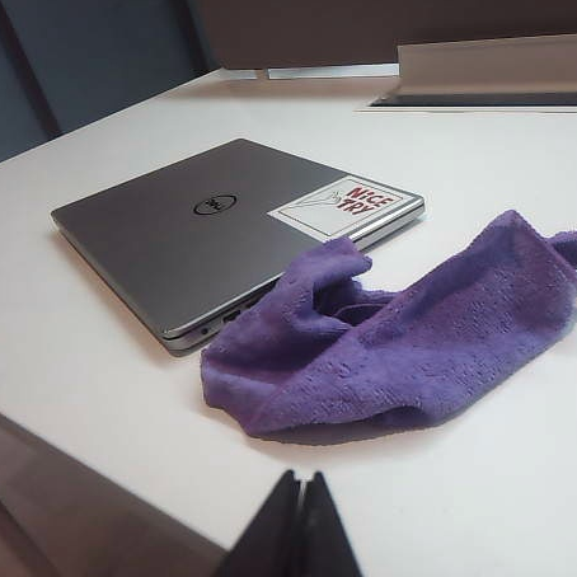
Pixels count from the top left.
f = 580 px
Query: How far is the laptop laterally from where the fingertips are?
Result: left: 136 mm
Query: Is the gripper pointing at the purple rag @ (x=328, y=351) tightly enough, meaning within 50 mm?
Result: no
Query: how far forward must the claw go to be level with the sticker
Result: around 371 mm
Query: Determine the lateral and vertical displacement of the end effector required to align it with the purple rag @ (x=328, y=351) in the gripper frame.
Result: left: 11 mm, then down: 115 mm
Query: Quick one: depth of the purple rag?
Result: around 306 mm
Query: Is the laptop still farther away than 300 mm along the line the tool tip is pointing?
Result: yes
